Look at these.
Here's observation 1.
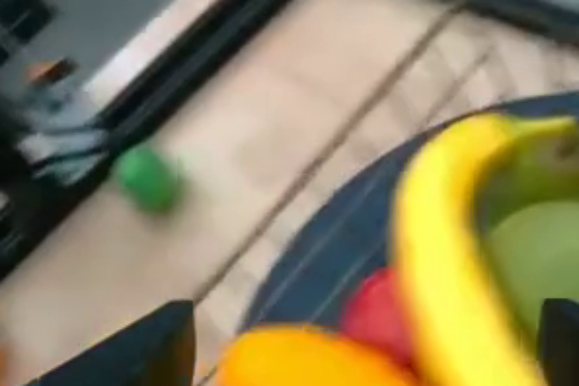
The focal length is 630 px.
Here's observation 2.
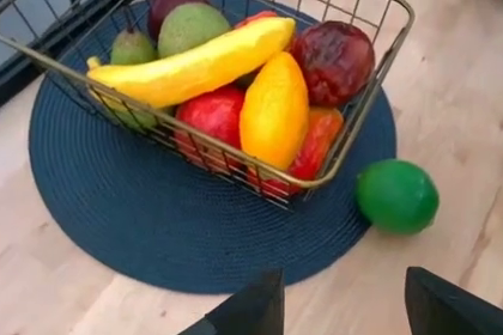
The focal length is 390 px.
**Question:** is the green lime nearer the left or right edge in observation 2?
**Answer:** Right.

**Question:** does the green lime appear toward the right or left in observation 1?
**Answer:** Left.

